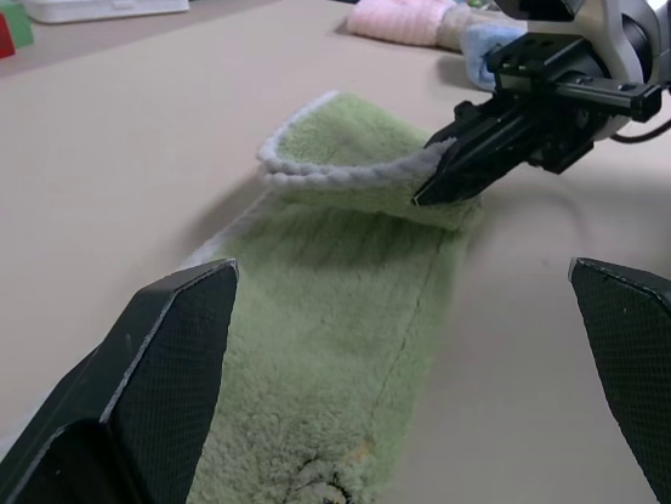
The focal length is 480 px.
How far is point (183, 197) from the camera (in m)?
0.276
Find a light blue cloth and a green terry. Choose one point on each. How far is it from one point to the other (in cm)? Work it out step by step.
Light blue cloth: at (485, 38), depth ≈ 49.1 cm
Green terry: at (348, 269), depth ≈ 22.5 cm
Gap across the image ≈ 25.7 cm
Depth gap = 49.1 - 22.5 = 26.6 cm
Straight-line distance = √(gap across the image² + depth gap²) = √(25.7² + 26.6²) = 37.0 cm
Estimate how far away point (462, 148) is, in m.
0.210
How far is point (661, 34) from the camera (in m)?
0.234
